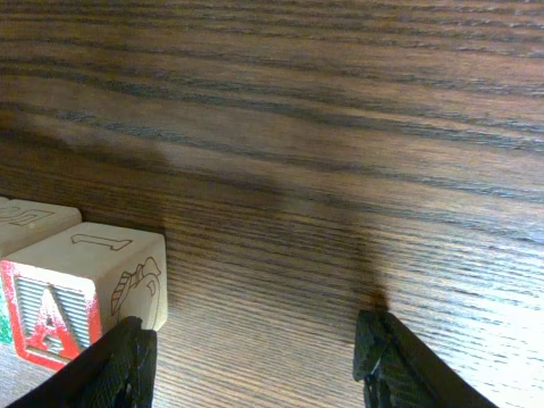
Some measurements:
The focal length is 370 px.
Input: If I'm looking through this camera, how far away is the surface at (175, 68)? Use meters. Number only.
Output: 0.093
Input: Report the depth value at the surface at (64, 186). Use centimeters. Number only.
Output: 11.3
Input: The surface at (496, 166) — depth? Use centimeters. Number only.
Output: 8.4
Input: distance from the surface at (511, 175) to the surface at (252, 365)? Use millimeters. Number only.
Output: 87
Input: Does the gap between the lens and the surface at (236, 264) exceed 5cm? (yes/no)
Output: yes
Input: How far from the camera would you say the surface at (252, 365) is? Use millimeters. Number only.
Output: 116
